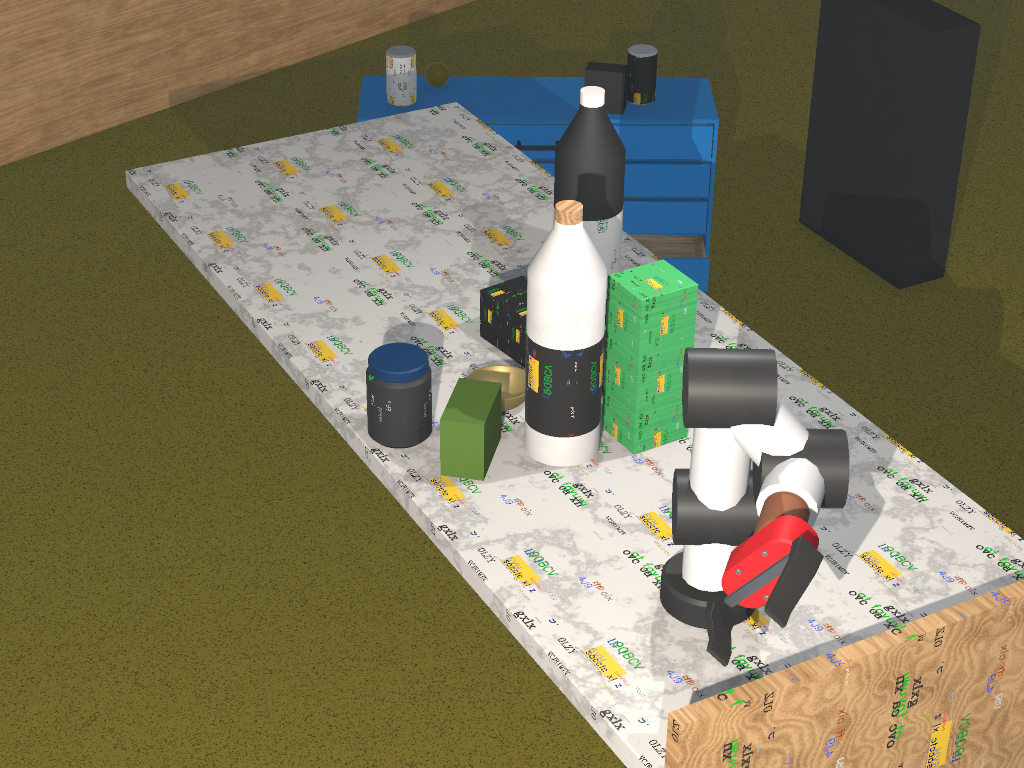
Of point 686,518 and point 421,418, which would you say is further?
point 421,418

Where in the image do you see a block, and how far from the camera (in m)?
(470, 429), 2.159 m

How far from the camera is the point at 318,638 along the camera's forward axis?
11.280 feet

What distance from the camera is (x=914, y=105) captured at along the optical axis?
14.234 ft

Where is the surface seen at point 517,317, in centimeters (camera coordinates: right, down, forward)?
(0.7, -8.2, 238.0)

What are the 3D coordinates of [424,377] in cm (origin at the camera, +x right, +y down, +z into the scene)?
(-10.0, -0.7, 221.3)

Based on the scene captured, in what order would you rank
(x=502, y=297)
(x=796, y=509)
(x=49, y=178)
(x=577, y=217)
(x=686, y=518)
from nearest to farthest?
1. (x=796, y=509)
2. (x=686, y=518)
3. (x=577, y=217)
4. (x=502, y=297)
5. (x=49, y=178)

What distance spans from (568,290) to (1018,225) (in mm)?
3029

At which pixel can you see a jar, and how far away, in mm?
[399,395], 2201 mm

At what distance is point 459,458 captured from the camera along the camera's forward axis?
2.18 metres

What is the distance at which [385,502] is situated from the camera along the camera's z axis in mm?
3797

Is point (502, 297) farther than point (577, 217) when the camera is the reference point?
Yes

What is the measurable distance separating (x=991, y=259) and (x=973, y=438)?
824 mm

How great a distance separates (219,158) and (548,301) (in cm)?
96.8

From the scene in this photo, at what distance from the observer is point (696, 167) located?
4.29 meters

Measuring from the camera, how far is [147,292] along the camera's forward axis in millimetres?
4507

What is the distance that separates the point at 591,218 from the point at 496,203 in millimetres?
411

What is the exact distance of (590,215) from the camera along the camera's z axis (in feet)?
7.88

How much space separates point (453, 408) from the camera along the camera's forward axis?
2.18 metres
